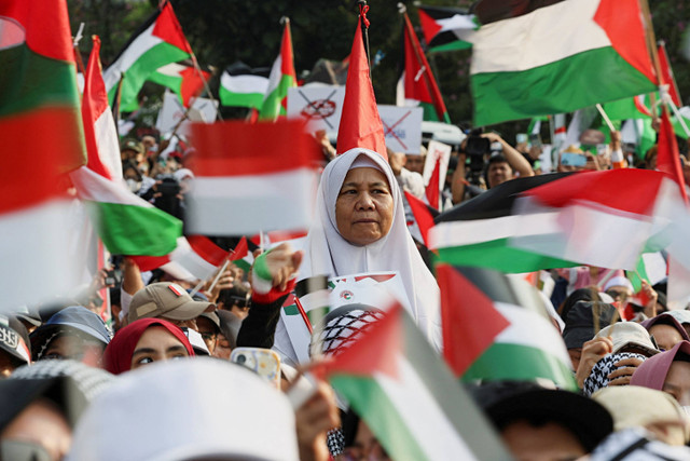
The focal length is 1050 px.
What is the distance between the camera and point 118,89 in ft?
28.1

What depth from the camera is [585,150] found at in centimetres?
995

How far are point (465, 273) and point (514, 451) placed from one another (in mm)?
504

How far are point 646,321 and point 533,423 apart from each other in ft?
9.16

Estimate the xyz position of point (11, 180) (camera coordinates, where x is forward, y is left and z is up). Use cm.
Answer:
(313, 100, 15)

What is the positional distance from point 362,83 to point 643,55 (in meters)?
1.73

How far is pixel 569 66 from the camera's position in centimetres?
623

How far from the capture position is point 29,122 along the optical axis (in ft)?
11.5

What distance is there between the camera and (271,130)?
11.4ft

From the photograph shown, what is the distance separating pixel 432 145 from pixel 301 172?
5.77m

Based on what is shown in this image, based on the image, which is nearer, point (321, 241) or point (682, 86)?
point (321, 241)

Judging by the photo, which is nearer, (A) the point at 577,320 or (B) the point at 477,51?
(A) the point at 577,320

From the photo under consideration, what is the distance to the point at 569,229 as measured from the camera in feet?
13.1

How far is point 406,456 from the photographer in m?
1.84

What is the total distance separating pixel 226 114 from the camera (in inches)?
899

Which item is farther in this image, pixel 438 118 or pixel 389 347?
pixel 438 118

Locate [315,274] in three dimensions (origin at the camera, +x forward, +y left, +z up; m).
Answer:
(4.18, 0.12, -0.18)

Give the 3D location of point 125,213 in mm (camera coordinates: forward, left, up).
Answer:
(4652, 975, 77)

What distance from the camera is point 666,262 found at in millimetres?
6805

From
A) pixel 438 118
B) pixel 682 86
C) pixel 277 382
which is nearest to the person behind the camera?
pixel 277 382

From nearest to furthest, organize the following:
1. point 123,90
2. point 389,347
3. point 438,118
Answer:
point 389,347 < point 123,90 < point 438,118

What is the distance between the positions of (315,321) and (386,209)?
27.3 inches

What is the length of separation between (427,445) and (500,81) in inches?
194
